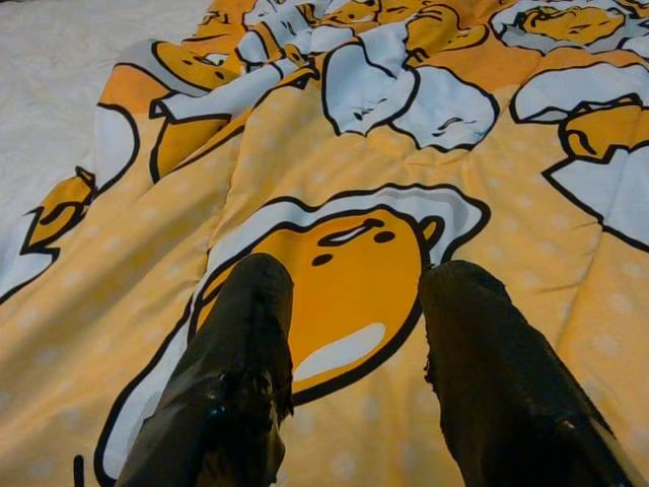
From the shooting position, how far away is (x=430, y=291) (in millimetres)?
98

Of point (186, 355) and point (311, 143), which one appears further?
point (311, 143)

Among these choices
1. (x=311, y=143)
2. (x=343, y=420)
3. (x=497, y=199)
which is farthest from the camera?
(x=311, y=143)

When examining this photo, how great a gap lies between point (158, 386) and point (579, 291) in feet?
0.73

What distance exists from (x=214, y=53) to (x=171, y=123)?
27.6 cm

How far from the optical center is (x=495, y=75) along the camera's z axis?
0.41 meters

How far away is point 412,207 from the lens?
26.9 centimetres

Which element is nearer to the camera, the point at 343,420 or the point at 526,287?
the point at 343,420

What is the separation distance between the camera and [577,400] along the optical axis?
0.197 ft

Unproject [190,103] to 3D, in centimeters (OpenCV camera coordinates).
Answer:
(-11.8, -12.1, 36.5)

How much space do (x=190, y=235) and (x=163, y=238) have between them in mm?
17

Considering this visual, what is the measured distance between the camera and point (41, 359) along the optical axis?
227 mm

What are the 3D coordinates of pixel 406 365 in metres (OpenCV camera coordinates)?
(0.036, 0.055, 0.182)

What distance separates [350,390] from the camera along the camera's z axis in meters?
0.18

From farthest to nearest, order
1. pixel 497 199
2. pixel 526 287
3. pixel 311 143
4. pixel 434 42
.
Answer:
pixel 434 42 → pixel 311 143 → pixel 497 199 → pixel 526 287

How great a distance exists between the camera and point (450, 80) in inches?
16.06

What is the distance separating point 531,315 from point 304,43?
458mm

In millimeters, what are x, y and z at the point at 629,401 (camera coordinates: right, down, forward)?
(132, 69, 179)

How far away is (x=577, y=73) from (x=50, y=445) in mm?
491

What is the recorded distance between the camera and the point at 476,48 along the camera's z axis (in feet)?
1.51

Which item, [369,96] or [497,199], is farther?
[369,96]

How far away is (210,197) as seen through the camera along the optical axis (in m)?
0.29

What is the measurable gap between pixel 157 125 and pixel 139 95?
0.168 ft
